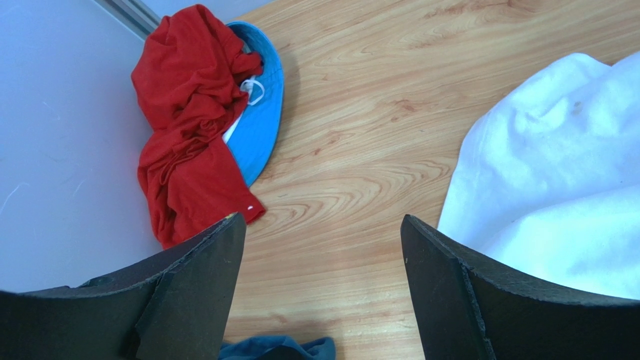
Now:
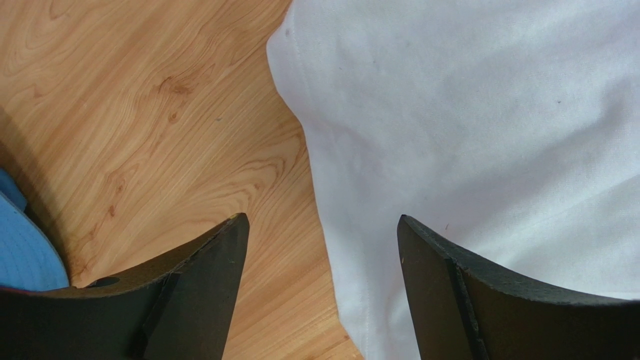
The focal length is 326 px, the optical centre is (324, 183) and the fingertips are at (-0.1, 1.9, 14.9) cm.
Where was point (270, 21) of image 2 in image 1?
[483, 97]
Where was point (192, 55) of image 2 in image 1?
[427, 95]
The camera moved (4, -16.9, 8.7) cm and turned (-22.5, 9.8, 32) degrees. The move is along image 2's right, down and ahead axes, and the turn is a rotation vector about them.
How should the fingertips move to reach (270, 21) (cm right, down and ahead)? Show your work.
Same point in image 1: (483, 97)
Lens distortion: small
Corrected for the turn = (483, 97) rotated by (22.5, -9.8, -32) degrees = (331, -126)
Shift in y = -126 − 21 = -147 px
Pixels from centre = -126 − 183 = -309 px
Depth = (focal length × move down − pixels from centre × move ahead) / shift = (326 × (-16.9) − (-309) × 8.7) / (-147) = (-5509.4 − (-2688.3)) / (-147) = -2821.1 / (-147) = 19.2 cm
Right of the camera = (x − centre x) × depth / focal length = (270 − 324) × 19.2 / 326 = -3.2 cm
Down from the camera = (y − centre y) × depth / focal length = (21 − 183) × 19.2 / 326 = -9.5 cm
Offset = (right, down, depth) − fingertips = (-3.2, -9.5, 19.2) − (-0.1, 1.9, 14.9) = (-3.1, -11.4, 4.3) cm
Is that point where the fingertips would close? no
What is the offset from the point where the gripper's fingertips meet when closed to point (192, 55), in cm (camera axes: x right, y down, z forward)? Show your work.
Same point in image 1: (427, 95)
Lens distortion: small
Corrected for the turn = (427, 95) rotated by (22.5, -9.8, -32) degrees = (273, -95)
Shift in y = -95 − 55 = -150 px
Pixels from centre = -95 − 183 = -278 px
Depth = (focal length × move down − pixels from centre × move ahead) / shift = (326 × (-16.9) − (-278) × 8.7) / (-150) = (-5509.4 − (-2418.6)) / (-150) = -3090.8 / (-150) = 20.6 cm
Right of the camera = (x − centre x) × depth / focal length = (192 − 324) × 20.6 / 326 = -8.3 cm
Down from the camera = (y − centre y) × depth / focal length = (55 − 183) × 20.6 / 326 = -8.1 cm
Offset = (right, down, depth) − fingertips = (-8.3, -8.1, 20.6) − (-0.1, 1.9, 14.9) = (-8.2, -10.0, 5.7) cm
Is that point where the fingertips would close? no
